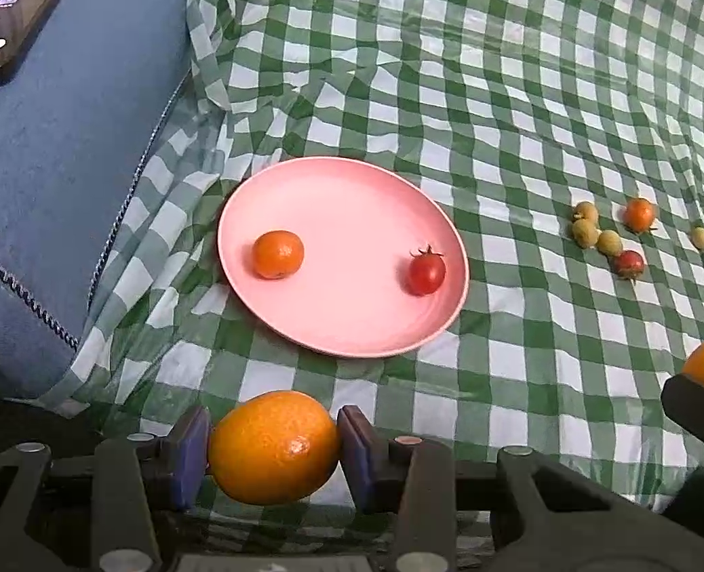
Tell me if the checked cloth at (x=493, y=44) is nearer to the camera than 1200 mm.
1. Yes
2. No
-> 1
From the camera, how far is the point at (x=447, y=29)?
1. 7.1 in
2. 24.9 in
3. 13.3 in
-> 2
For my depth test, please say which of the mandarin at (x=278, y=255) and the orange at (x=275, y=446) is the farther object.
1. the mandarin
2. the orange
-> 1
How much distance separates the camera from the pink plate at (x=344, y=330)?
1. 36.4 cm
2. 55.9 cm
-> 1
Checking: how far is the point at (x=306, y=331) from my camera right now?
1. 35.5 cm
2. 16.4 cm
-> 1
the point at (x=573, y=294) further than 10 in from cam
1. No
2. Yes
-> 2
